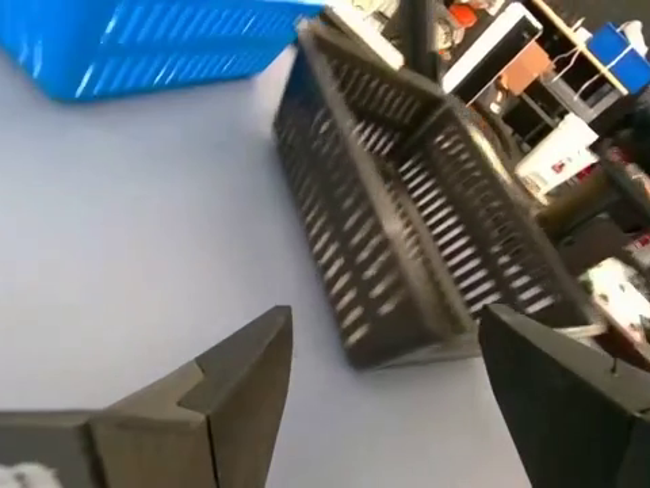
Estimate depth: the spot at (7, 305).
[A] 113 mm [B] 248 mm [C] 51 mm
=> A
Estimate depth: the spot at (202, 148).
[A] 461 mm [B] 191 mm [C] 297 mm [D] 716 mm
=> B
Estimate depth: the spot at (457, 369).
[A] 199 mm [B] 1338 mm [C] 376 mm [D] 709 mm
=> A
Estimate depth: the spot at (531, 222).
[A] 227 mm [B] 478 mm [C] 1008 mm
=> A
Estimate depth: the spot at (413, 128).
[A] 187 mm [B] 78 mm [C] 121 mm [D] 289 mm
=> D
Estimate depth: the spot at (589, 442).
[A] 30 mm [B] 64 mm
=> B
